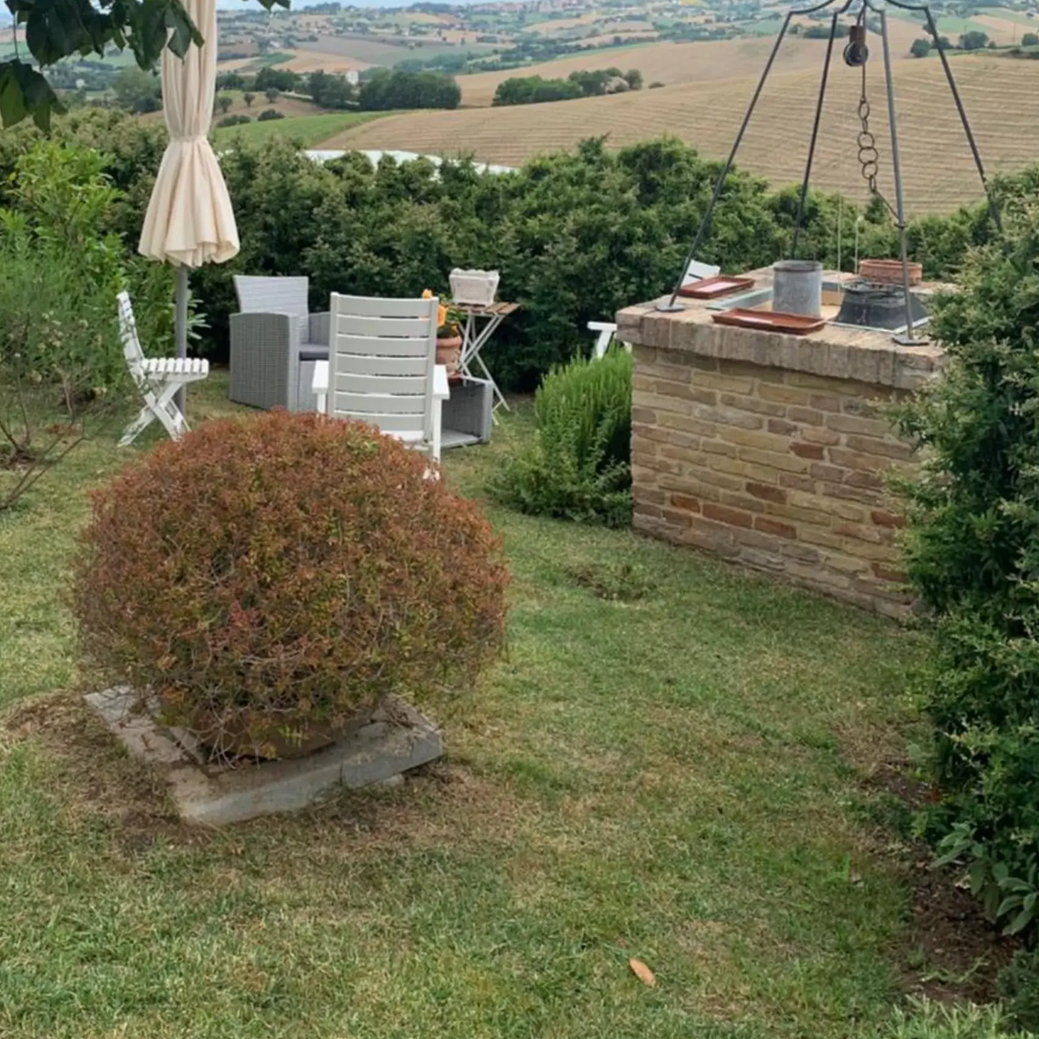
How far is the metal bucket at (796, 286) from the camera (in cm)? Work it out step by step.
Edges: (796, 259), (796, 316)
Physical size ≈ 23.3 cm
Apparent size = 316 - 259 = 57 px
Focal length ≈ 1270 px
Depth = focal length · physical size / apparent size = 1270 · 23.3 / 57 = 519.1 cm
